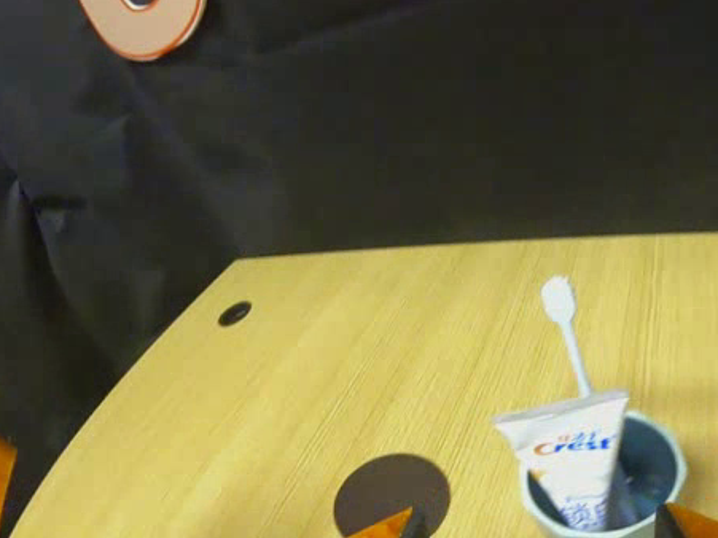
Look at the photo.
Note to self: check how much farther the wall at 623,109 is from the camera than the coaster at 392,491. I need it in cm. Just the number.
5.6
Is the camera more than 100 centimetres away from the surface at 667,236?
no
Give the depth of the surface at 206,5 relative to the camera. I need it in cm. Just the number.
51.0
